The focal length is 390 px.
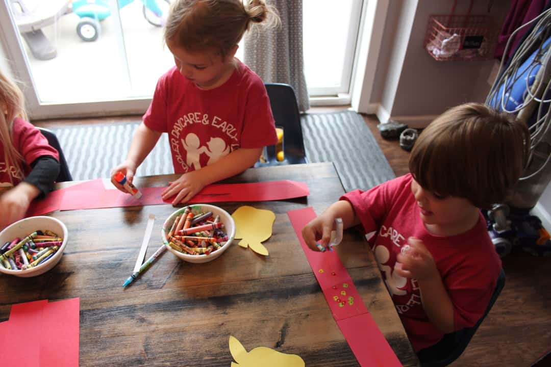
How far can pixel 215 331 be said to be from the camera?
706 mm

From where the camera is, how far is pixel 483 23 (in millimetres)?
2217

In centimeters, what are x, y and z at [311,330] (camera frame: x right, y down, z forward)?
(7, 27, 71)

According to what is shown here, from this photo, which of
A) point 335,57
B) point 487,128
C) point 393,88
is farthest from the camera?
point 335,57

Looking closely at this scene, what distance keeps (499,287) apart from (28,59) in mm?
2925

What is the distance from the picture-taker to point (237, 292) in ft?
2.53

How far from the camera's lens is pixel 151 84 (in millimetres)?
2846

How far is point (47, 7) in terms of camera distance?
2.53 meters

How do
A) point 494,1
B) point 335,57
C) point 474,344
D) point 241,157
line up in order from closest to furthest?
1. point 241,157
2. point 474,344
3. point 494,1
4. point 335,57

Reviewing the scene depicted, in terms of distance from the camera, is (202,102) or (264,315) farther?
(202,102)

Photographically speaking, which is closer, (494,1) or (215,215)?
(215,215)

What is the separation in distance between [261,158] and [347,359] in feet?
3.25

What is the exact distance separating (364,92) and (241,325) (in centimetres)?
233

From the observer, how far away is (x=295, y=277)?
0.80 m

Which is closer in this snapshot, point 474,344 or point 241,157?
point 241,157

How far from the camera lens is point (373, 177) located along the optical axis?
230 cm

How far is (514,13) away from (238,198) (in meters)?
1.71

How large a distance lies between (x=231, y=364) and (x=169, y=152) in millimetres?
1952

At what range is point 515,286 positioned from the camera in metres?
1.74

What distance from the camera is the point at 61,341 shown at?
0.69m

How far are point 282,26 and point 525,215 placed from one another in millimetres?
1709

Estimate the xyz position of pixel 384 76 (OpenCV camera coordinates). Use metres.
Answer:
(0.75, -0.73, 2.68)

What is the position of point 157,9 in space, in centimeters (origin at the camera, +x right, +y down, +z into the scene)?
(-79, -117, 263)
